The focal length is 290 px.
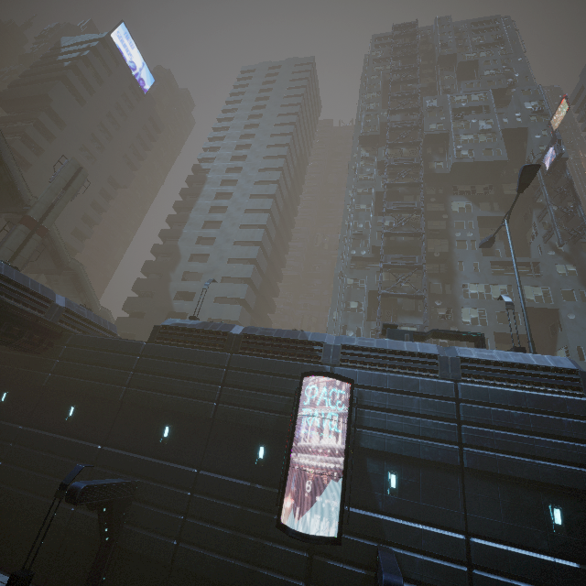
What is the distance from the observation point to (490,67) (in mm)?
46812

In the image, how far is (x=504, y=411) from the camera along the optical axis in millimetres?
13195

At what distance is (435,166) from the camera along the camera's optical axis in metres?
38.8

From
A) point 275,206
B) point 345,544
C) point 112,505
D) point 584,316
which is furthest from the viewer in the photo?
point 275,206

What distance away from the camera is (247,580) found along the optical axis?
1208cm

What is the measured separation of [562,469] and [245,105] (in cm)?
6779

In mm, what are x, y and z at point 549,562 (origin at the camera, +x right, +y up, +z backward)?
(9355, -9821, -10672)

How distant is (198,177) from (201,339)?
40307mm

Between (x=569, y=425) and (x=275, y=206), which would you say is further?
(x=275, y=206)

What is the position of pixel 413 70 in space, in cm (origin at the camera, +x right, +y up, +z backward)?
(2029, 3742, -4938)

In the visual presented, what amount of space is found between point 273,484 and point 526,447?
11.3 meters

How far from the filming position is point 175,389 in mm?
16812

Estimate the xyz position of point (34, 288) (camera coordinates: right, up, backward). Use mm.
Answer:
(-16194, 258, -18344)

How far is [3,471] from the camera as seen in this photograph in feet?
53.9

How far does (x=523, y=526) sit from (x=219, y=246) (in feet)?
127

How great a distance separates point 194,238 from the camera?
141 feet

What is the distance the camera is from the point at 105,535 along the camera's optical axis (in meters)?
13.2

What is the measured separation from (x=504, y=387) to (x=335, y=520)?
988cm

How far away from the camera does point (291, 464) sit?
1401 cm

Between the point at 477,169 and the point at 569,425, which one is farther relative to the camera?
the point at 477,169

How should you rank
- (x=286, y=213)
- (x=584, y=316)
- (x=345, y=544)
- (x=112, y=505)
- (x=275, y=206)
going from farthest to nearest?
(x=286, y=213)
(x=275, y=206)
(x=584, y=316)
(x=112, y=505)
(x=345, y=544)

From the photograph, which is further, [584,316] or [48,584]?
[584,316]

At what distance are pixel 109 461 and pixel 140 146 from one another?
6083cm
